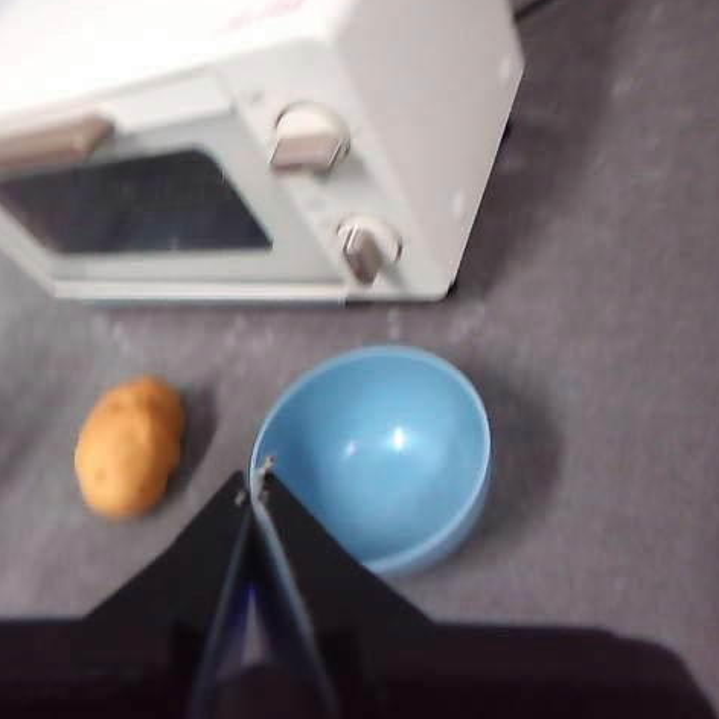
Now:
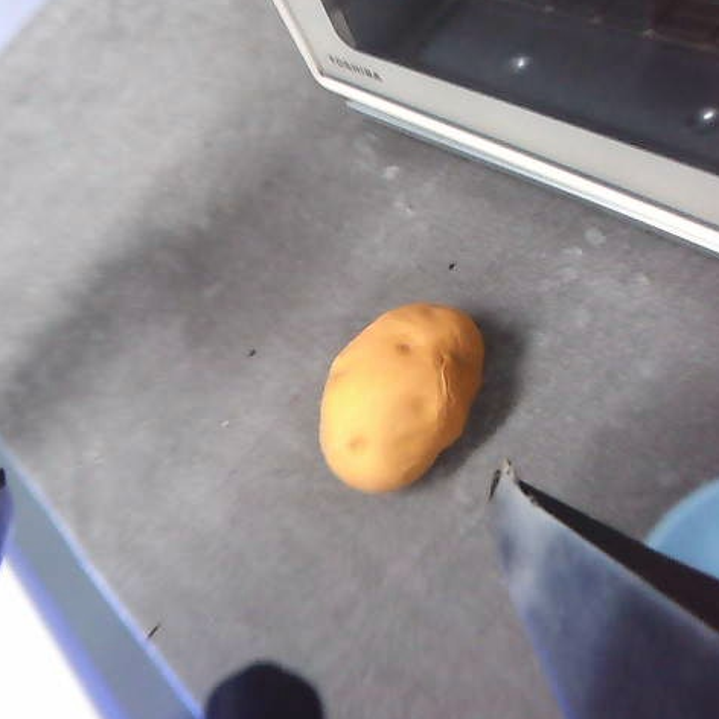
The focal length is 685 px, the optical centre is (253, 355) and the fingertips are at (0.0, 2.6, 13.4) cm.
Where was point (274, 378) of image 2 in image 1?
[57, 484]
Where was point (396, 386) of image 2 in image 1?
[115, 429]
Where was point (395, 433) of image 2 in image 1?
[120, 458]
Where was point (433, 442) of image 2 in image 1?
[153, 461]
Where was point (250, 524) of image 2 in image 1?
[53, 591]
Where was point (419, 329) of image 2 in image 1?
[126, 393]
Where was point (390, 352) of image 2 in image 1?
[109, 412]
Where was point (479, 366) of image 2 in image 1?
[178, 411]
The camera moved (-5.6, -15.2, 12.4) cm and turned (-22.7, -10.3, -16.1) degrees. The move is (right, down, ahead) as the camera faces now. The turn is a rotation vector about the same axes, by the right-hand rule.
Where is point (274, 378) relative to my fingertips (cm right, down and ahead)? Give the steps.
In image 1: (57, 484)
Lens distortion: small
Without the rotation = (57, 484) rotated by (22.7, 10.3, 16.1) degrees = (194, 170)
Parallax in y = 170 - 378 = -208 px
Pixels from centre = 170 - 355 = -185 px
Depth = (focal length * move down - pixels from centre * move ahead) / parallax = (685 * (-15.2) - (-185) * 12.4) / (-208) = (-10412 - (-2294)) / (-208) = -8118 / (-208) = 39.0 cm
Right of the camera = (x - centre x) * depth / focal length = (274 - 253) * 39.0 / 685 = 1.2 cm
Down from the camera = (y - centre y) * depth / focal length = (378 - 355) * 39.0 / 685 = 1.3 cm
From the fingertips = (right, down, depth) - fingertips = (1.2, 1.3, 39.0) - (0.0, 2.6, 13.4) = (1.2, -1.3, 25.6) cm
If I closed now, would that point be between the fingertips? no
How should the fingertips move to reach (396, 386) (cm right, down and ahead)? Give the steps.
In image 1: (115, 429)
Lens distortion: small
Without the rotation = (115, 429) rotated by (22.7, 10.3, 16.1) degrees = (260, 130)
Parallax in y = 130 - 386 = -256 px
Pixels from centre = 130 - 355 = -225 px
Depth = (focal length * move down - pixels from centre * move ahead) / parallax = (685 * (-15.2) - (-225) * 12.4) / (-256) = (-10412 - (-2790)) / (-256) = -7622 / (-256) = 29.8 cm
Right of the camera = (x - centre x) * depth / focal length = (396 - 253) * 29.8 / 685 = 6.2 cm
Down from the camera = (y - centre y) * depth / focal length = (386 - 355) * 29.8 / 685 = 1.3 cm
From the fingertips = (right, down, depth) - fingertips = (6.2, 1.3, 29.8) - (0.0, 2.6, 13.4) = (6.2, -1.3, 16.4) cm
If I closed now, would that point be between the fingertips? no
